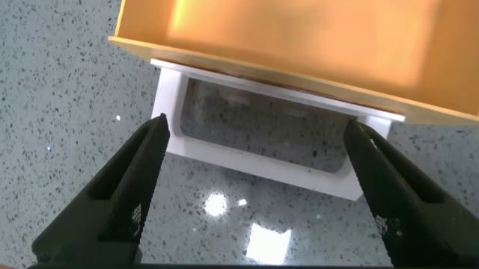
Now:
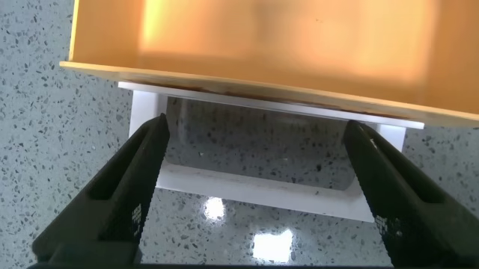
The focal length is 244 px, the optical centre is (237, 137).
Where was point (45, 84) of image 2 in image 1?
[82, 59]
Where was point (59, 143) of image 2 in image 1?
[89, 111]
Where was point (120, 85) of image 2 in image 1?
[151, 62]
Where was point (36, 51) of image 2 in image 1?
[78, 30]
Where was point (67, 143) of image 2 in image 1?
[96, 112]
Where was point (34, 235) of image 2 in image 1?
[60, 190]
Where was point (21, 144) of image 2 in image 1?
[56, 109]
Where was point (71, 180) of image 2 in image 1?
[96, 144]
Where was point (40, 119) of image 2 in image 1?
[75, 89]
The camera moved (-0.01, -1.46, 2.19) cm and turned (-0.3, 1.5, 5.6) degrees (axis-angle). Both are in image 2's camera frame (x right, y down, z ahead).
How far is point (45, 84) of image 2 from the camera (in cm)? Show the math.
Match in image 1: (82, 59)
Lens distortion: small
Corrected for the turn = (82, 59) rotated by (0.3, -1.5, -5.6) degrees = (66, 72)
Parallax in x = 66 - 45 = 21 px
Pixels from centre = 66 - 237 = -171 px
Depth = (focal length * move right - pixels from centre * move ahead) / parallax = (244 * (-0.01) - (-171) * 2.19) / 21 = (-2.44 - (-374.49)) / 21 = 372.05 / 21 = 17.7 cm
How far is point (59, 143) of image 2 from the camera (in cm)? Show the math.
Match in image 1: (89, 111)
Lens distortion: small
Corrected for the turn = (89, 111) rotated by (0.3, -1.5, -5.6) degrees = (78, 124)
Parallax in x = 78 - 59 = 19 px
Pixels from centre = 78 - 237 = -159 px
Depth = (focal length * move right - pixels from centre * move ahead) / parallax = (244 * (-0.01) - (-159) * 2.19) / 19 = (-2.44 - (-348.21)) / 19 = 345.77 / 19 = 18.2 cm
